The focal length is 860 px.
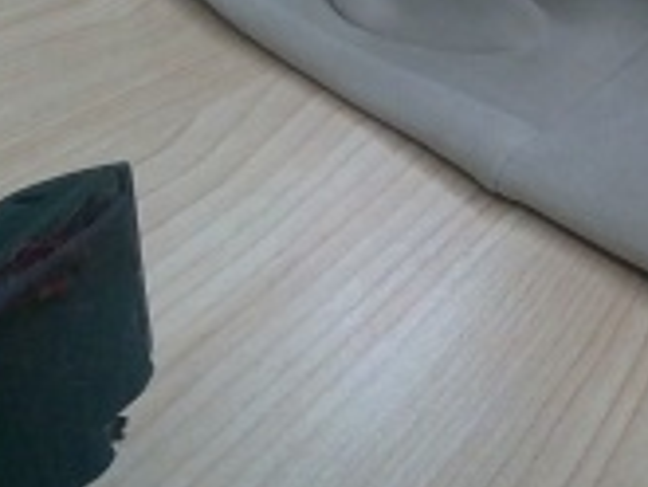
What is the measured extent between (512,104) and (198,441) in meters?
0.104

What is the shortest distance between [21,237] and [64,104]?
14.8cm

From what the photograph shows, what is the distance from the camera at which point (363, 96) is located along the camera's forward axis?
21.0cm

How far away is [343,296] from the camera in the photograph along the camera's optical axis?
17.3 cm

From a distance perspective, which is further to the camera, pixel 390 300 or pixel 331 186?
pixel 331 186

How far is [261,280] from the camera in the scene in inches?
6.98

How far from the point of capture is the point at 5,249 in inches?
3.04

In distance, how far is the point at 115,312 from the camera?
88mm

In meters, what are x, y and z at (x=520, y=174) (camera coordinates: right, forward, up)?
(0.043, 0.184, 0.015)

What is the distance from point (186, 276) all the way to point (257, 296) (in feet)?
0.050

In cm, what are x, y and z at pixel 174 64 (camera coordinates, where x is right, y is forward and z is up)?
(-3.8, 22.7, 4.7)

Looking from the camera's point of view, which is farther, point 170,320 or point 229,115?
point 229,115

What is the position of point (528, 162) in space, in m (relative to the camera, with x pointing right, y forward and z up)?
(0.045, 0.184, 0.018)

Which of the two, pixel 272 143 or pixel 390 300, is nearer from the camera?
pixel 390 300

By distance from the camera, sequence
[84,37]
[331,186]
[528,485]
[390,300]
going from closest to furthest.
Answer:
[528,485], [390,300], [331,186], [84,37]

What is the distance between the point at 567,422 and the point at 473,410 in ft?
0.056

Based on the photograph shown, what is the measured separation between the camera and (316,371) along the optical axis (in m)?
0.162

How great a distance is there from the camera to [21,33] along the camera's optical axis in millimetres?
239

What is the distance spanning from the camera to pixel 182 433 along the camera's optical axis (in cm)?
15.5

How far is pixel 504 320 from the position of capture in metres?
0.167

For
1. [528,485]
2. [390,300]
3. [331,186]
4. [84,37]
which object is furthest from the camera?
[84,37]

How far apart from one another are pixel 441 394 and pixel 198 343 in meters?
0.047
